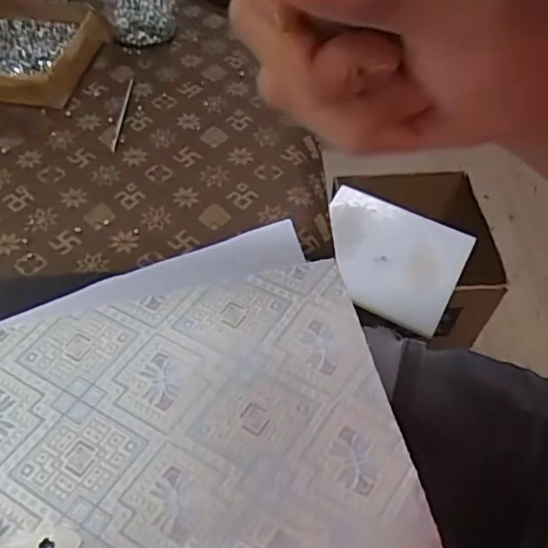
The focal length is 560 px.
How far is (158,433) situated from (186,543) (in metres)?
0.061

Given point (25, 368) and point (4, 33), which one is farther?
point (4, 33)

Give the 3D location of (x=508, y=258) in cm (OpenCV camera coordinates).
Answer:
(48.1, -3.4, 118.1)

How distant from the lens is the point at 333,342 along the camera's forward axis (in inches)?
14.53

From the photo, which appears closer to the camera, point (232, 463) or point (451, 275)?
point (232, 463)

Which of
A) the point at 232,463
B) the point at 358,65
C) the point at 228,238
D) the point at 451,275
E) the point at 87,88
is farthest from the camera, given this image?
the point at 451,275

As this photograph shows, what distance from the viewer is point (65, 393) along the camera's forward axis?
34.7cm

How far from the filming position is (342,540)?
306mm

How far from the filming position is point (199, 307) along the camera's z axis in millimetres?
381

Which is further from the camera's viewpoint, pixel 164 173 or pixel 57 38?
pixel 57 38

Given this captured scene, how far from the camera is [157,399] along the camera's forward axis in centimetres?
34.4

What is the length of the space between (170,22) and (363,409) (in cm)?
42.8

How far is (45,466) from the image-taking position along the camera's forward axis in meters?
0.322

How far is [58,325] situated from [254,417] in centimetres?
14.6

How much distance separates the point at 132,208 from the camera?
0.447 meters

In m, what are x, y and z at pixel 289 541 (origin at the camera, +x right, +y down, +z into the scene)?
(0.008, 0.141, 0.304)

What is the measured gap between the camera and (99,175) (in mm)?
466

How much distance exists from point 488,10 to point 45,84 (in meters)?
0.445

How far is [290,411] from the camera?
344 millimetres

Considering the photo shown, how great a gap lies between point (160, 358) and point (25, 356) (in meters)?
0.088

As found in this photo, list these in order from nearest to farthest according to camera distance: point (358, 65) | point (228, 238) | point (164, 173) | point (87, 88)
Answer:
point (358, 65) → point (228, 238) → point (164, 173) → point (87, 88)

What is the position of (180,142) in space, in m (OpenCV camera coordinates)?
(-0.083, -0.116, 0.488)

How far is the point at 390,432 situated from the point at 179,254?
19.4 cm
